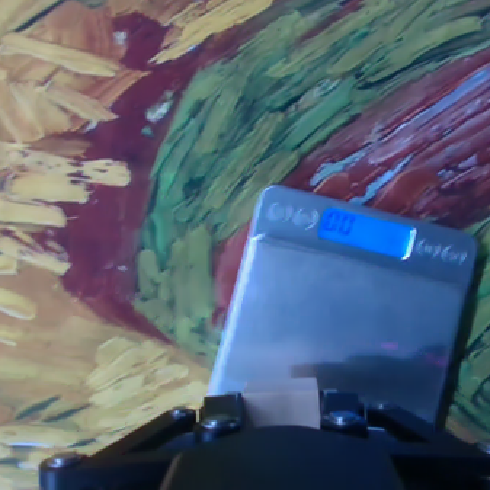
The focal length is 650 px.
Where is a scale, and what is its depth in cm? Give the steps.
Location: (354, 281)
Edge pixels: (236, 288), (455, 341)
Size in the image = sqrt((455 - 236)^2 + (341 - 288)^2) = 225 px
True size ≈ 10.4 cm
Depth = focal length * true size / size in the image = 650 * 10.4 / 225 = 30.0 cm
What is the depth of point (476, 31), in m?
0.317
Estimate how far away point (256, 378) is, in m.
0.304
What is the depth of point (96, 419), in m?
0.317
